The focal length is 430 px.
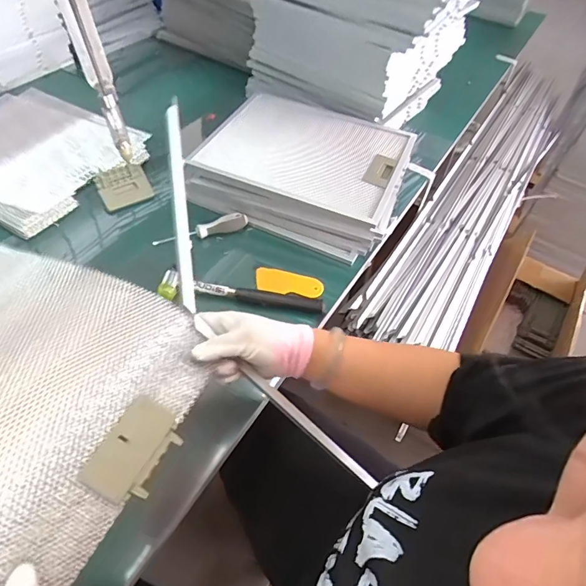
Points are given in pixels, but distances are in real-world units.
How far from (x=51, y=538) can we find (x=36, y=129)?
2.647 feet

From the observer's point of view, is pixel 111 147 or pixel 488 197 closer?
pixel 111 147

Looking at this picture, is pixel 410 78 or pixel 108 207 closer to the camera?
pixel 108 207

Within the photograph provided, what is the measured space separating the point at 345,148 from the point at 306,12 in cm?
25.7

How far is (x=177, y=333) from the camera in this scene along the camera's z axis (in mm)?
448

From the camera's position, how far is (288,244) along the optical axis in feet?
2.45

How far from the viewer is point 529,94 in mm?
1199

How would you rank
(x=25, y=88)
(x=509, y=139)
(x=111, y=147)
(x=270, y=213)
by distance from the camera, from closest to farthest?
(x=270, y=213), (x=111, y=147), (x=25, y=88), (x=509, y=139)

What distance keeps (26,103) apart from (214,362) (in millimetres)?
800

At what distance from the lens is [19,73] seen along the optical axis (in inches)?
37.15

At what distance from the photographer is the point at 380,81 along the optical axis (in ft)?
2.55

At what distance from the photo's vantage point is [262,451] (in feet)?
2.23

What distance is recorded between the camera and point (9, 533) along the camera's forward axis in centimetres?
31.6

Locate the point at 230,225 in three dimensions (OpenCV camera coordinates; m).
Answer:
(-0.107, -0.116, 0.740)

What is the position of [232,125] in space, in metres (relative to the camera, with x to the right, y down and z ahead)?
(-0.136, -0.378, 0.973)

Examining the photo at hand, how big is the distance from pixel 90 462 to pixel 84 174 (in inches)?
22.87

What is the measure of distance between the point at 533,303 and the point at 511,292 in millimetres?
68

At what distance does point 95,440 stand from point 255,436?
343 mm

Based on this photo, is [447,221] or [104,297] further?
[447,221]

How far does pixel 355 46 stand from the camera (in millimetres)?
757

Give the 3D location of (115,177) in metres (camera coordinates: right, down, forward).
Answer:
(-0.315, -0.204, 0.766)

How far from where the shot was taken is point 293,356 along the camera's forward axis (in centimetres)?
46.3

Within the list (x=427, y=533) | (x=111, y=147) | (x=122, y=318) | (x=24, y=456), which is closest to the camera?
(x=427, y=533)
